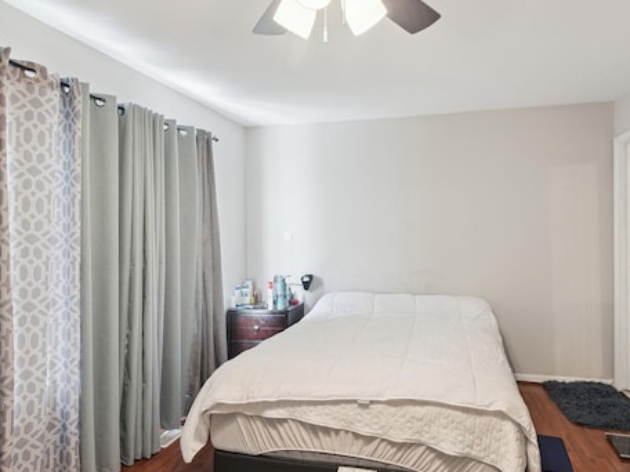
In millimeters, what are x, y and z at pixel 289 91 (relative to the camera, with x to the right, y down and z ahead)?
(-194, -1174, 3209)

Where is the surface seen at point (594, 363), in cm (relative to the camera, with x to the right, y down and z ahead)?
(249, 114, 330)

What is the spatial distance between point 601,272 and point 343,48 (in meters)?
2.92

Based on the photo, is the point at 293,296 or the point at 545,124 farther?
the point at 293,296

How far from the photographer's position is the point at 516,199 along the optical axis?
3.50 metres

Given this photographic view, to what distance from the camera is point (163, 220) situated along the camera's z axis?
2.94 m

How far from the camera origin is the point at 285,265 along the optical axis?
4.28 metres

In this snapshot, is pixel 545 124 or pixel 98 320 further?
pixel 545 124

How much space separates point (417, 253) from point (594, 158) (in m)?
1.80

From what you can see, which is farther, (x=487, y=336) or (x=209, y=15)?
(x=487, y=336)

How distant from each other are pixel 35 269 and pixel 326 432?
1.67 meters

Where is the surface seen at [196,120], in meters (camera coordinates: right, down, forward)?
(-1.02, -1.02, 3.59)

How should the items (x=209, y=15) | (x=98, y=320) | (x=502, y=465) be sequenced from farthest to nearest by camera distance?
(x=98, y=320), (x=209, y=15), (x=502, y=465)

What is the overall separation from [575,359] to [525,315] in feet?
1.84

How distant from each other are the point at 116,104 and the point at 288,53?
108 cm

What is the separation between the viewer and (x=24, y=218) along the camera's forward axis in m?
2.13

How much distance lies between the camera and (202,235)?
11.4 feet

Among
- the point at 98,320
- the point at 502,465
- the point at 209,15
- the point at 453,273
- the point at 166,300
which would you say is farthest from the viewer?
the point at 453,273

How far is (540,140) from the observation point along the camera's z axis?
3401 millimetres

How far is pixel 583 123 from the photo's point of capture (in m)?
3.26

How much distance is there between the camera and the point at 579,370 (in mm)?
3351

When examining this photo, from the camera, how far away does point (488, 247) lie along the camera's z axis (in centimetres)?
359

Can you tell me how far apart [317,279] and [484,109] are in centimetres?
236
